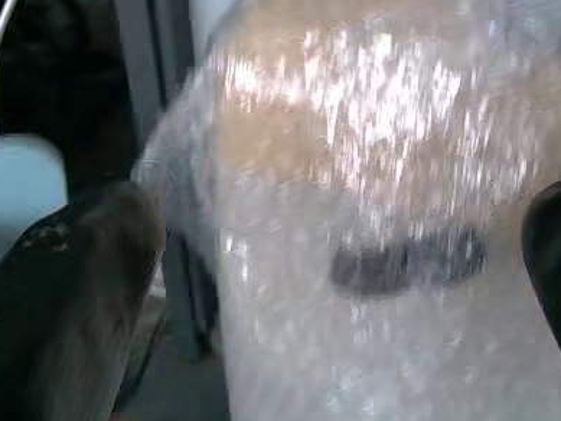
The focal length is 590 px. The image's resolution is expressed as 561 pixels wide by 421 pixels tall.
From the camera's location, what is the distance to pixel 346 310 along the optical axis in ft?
0.759

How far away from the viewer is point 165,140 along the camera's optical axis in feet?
0.894

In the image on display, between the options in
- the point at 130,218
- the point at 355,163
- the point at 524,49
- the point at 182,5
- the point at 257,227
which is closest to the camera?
the point at 130,218

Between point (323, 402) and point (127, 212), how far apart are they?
0.613 feet

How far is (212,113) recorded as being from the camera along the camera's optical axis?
0.244m

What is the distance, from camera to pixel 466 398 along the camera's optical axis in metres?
0.221

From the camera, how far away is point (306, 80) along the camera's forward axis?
21.3 cm

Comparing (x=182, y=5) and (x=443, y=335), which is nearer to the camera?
(x=443, y=335)

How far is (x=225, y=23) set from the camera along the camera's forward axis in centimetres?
24.1

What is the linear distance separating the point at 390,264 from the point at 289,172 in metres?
0.052

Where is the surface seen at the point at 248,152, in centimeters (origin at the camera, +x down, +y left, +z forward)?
(-2.3, 1.2, 23.4)

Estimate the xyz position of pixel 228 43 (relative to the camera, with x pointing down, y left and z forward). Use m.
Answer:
(-0.066, 0.020, 0.231)

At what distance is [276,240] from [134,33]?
60.9 centimetres

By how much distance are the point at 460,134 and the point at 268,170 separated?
3.00 inches

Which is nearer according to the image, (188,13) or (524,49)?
(524,49)

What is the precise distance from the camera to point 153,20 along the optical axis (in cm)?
75.0

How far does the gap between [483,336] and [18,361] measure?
0.181 metres

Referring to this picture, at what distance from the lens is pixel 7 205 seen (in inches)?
19.72

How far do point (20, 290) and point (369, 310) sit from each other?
17.3 cm

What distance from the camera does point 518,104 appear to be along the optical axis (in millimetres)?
181

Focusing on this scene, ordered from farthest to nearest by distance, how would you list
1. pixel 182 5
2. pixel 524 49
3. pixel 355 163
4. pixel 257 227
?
1. pixel 182 5
2. pixel 257 227
3. pixel 355 163
4. pixel 524 49

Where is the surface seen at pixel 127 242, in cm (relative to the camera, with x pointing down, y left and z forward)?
(0.5, 2.2, 8.8)

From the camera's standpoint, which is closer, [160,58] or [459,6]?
[459,6]
